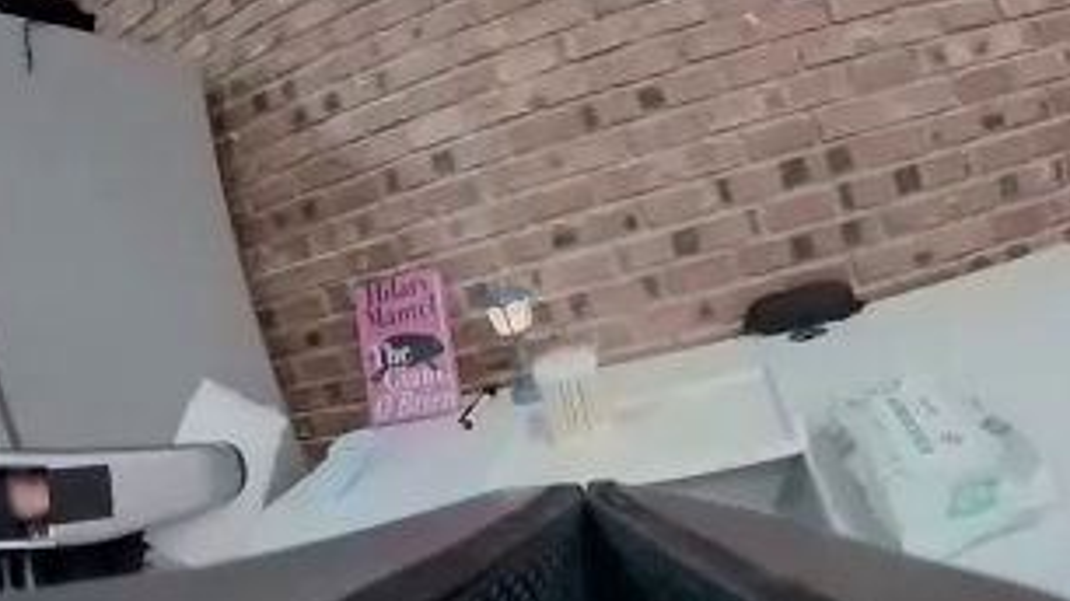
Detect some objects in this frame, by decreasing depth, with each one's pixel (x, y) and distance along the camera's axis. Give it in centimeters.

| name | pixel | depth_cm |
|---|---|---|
| pink book | [410, 372] | 83.3 |
| small lantern | [508, 309] | 76.7 |
| black case | [802, 305] | 74.5 |
| white wipes package | [942, 473] | 28.3 |

